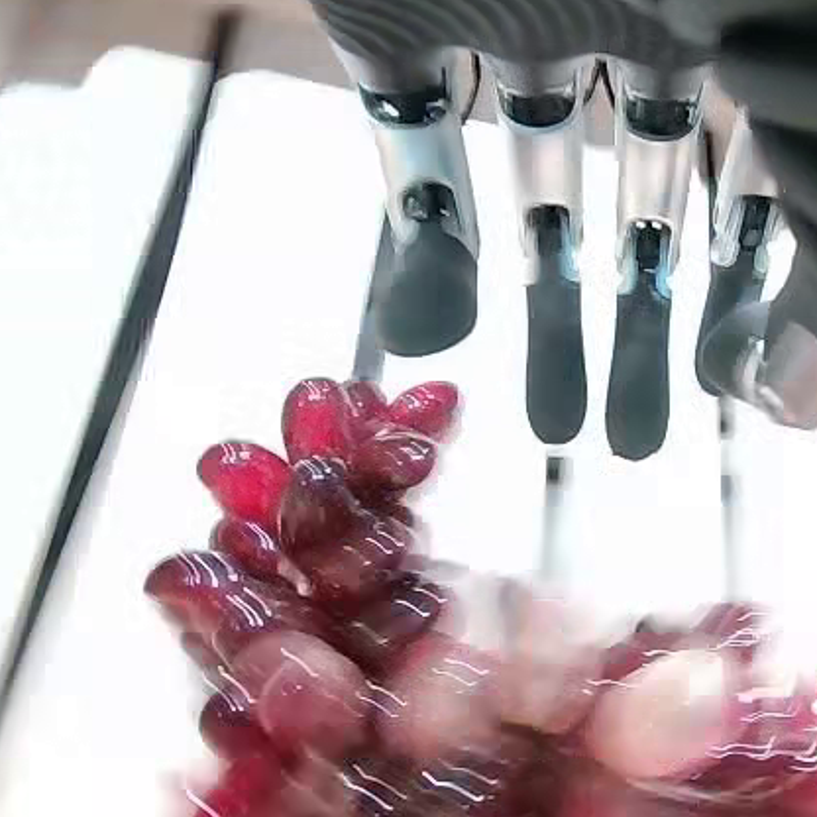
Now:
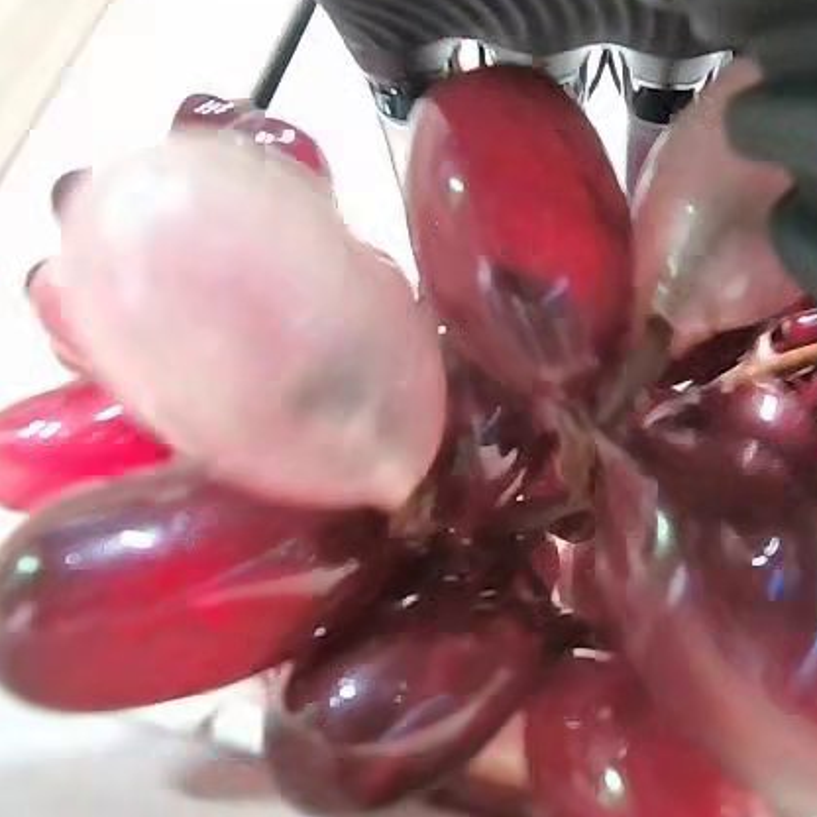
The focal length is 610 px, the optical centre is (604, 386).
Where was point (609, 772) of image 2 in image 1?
out of view
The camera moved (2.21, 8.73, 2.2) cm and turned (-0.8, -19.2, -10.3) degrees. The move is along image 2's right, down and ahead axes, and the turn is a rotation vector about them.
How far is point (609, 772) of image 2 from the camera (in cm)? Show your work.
Match in image 1: out of view, so can't triangulate
Depth by eye ≈ 7.7 cm
